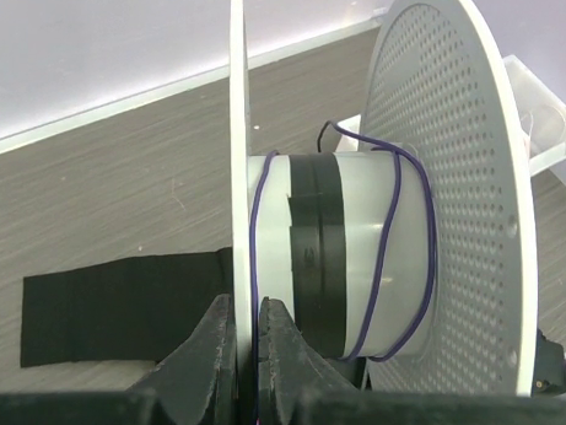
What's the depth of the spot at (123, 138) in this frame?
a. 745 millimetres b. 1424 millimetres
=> a.
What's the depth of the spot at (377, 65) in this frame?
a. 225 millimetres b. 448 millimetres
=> a.
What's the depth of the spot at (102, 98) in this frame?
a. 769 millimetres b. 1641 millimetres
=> a.
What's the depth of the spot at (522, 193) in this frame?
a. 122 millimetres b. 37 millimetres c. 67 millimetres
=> a.
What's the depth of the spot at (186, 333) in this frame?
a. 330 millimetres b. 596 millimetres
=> b.
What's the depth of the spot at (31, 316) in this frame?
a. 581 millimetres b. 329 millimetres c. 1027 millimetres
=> a.
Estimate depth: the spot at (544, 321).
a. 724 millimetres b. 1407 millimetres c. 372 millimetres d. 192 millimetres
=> a.
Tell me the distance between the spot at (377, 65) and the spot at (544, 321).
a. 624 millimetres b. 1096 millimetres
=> a.
